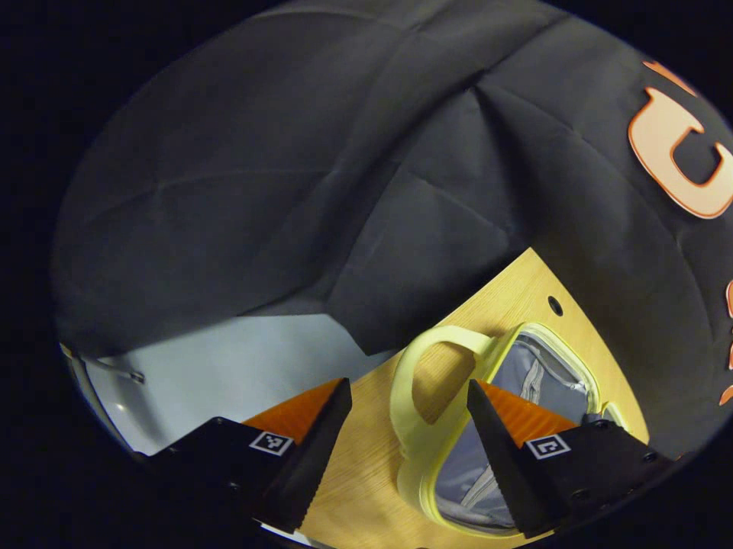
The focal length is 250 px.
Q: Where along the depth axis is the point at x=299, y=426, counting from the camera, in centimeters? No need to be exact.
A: 9cm.
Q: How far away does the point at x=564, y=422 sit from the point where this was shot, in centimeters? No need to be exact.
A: 6cm.
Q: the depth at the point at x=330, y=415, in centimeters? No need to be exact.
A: 10cm.
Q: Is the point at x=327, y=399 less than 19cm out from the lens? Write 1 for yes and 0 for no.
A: 1
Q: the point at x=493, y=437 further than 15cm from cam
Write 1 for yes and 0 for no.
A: 0
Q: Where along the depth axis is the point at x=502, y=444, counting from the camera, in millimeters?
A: 64mm.
